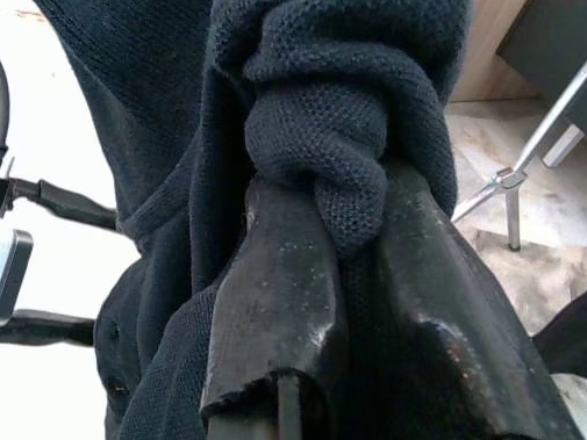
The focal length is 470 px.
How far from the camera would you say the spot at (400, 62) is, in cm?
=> 7
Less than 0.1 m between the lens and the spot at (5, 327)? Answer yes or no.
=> no
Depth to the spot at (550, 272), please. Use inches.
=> 43
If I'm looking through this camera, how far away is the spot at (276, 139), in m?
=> 0.07
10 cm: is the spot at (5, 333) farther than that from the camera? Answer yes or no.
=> yes
